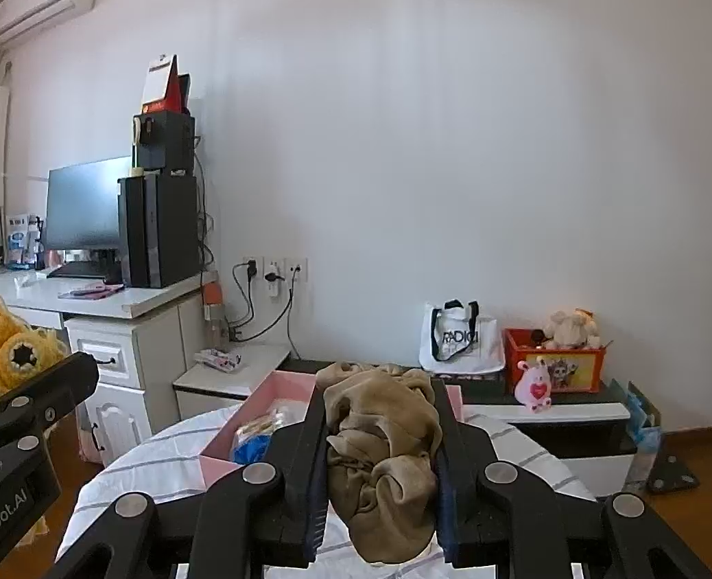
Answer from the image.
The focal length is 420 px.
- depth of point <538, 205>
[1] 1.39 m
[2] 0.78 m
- 1
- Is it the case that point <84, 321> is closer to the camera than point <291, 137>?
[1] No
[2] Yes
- 2
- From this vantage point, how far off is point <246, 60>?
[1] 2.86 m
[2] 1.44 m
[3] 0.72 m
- 2
